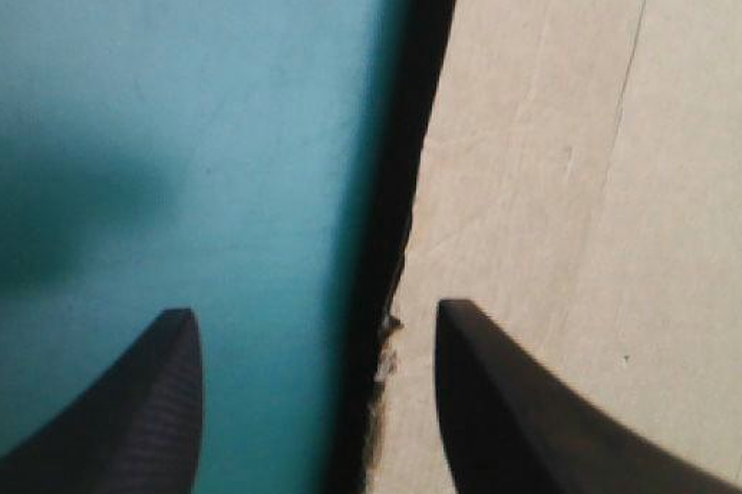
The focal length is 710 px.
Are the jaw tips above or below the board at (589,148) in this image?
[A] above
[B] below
B
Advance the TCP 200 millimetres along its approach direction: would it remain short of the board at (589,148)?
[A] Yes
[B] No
B
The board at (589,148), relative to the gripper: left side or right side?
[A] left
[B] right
B
